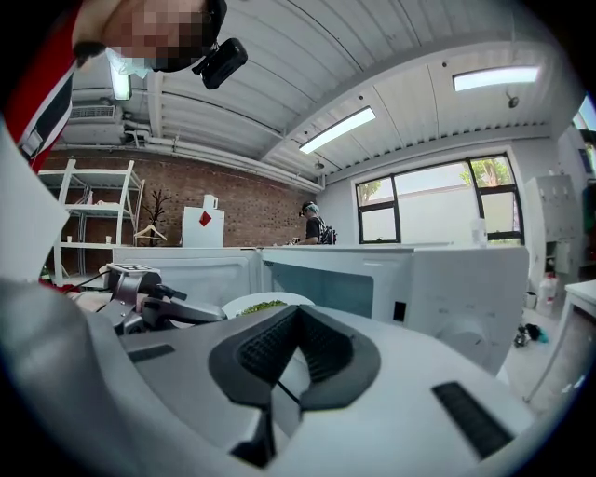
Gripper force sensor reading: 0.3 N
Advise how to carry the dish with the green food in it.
Keep it level to avoid spills.
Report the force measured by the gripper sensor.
The gripper force sensor reads 0.3 N.
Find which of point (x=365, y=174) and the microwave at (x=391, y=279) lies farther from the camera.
point (x=365, y=174)
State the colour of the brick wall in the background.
The brick wall is reddish brown.
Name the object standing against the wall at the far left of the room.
It is a white shelving unit.
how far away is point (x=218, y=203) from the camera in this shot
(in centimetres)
212 cm
